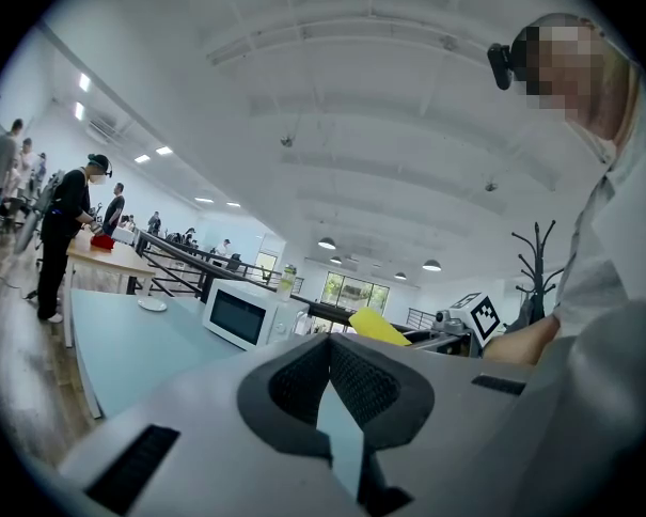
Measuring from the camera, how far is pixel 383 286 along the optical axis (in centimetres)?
630.3

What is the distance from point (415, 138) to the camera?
6.709 ft

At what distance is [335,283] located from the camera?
643.7 centimetres

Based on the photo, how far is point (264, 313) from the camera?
63.9cm

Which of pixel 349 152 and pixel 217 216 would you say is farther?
pixel 217 216

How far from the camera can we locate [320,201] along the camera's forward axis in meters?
4.796

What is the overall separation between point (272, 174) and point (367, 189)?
2.355 metres

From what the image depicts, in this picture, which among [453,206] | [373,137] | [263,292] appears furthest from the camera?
[453,206]

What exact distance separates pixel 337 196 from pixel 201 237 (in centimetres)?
547.6

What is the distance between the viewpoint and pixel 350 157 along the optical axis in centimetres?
295.1

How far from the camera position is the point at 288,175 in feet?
13.235

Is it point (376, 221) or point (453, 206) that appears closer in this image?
point (453, 206)

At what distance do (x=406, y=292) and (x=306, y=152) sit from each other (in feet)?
19.962

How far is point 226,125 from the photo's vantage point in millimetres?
1912

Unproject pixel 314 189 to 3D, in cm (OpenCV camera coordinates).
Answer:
(-24.7, -195.7, 435.3)

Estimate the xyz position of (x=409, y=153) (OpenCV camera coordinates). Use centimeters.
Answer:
(155.3, -190.0, 238.1)

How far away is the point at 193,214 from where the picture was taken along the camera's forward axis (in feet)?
18.308

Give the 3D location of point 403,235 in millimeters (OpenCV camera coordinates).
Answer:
(2745, -786, 5150)

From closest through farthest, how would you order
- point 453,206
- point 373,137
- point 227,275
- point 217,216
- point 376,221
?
point 227,275
point 373,137
point 453,206
point 376,221
point 217,216

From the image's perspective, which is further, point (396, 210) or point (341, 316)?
point (396, 210)

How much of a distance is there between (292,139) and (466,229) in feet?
15.595

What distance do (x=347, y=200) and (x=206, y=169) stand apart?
3473 millimetres

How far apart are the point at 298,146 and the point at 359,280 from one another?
5117mm
